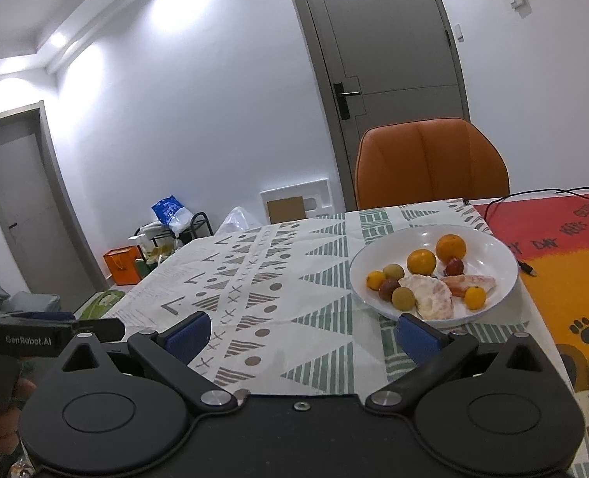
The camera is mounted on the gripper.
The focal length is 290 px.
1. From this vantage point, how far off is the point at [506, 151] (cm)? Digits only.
109.2
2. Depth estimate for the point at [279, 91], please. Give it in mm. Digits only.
1640
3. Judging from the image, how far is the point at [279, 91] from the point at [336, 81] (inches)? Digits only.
14.2
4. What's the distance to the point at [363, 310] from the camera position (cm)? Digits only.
32.7
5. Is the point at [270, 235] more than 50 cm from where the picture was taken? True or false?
True.
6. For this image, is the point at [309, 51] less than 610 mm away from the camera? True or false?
False.
